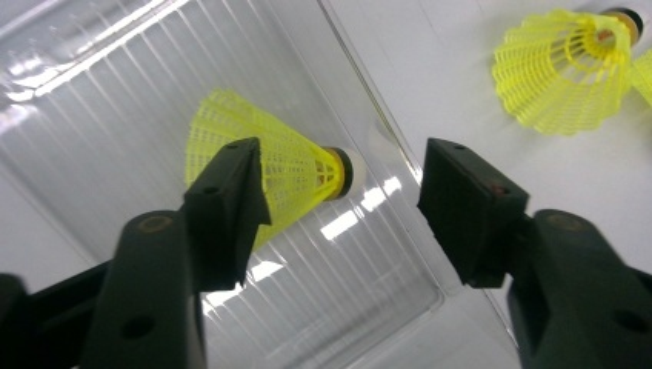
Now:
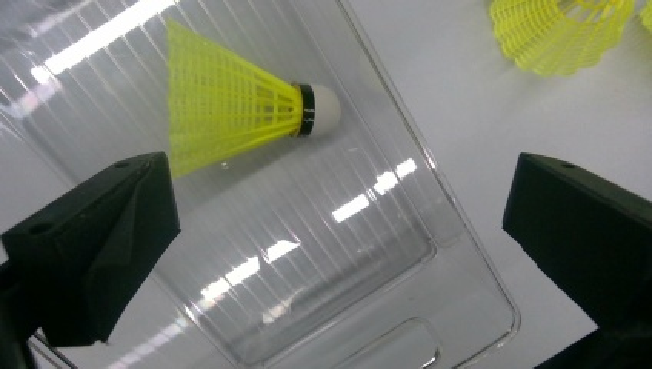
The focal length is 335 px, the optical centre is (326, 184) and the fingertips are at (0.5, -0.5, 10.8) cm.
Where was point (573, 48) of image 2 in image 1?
[570, 108]
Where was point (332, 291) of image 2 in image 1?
[342, 341]
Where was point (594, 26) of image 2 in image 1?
[589, 89]
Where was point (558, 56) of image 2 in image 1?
[558, 115]
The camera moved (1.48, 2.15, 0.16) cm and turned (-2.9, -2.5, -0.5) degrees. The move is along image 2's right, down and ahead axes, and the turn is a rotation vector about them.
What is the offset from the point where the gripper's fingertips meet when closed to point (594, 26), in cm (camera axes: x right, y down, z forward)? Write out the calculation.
In image 1: (589, 89)
Lens distortion: small
With the camera's turn undone = (589, 89) rotated by (2.9, 2.5, 0.5) degrees = (619, 69)
Shift in y = 69 - 26 = 43 px
Pixels from centre = 69 - 184 = -115 px
Depth = (focal length * move down - pixels from centre * move ahead) / shift = (335 * 2.15 - (-115) * 0.16) / 43 = (720.25 - (-18.4)) / 43 = 738.65 / 43 = 17.2 cm
Right of the camera: about 13.9 cm
Down from the camera: about -8.2 cm
Offset = (right, down, depth) - fingertips = (13.9, -8.2, 17.2) - (0.5, -0.5, 10.8) = (13.4, -7.7, 6.4) cm
If I closed now, would that point be between the fingertips? no
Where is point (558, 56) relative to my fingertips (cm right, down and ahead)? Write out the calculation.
In image 1: (558, 115)
Lens distortion: small
With the camera's turn undone = (558, 115) rotated by (2.9, 2.5, 0.5) degrees = (584, 97)
Shift in y = 97 - 56 = 41 px
Pixels from centre = 97 - 184 = -87 px
Depth = (focal length * move down - pixels from centre * move ahead) / shift = (335 * 2.15 - (-87) * 0.16) / 41 = (720.25 - (-13.92)) / 41 = 734.17 / 41 = 17.9 cm
Right of the camera: about 12.6 cm
Down from the camera: about -7.0 cm
Offset = (right, down, depth) - fingertips = (12.6, -7.0, 17.9) - (0.5, -0.5, 10.8) = (12.1, -6.5, 7.1) cm
If I closed now, would that point be between the fingertips? no
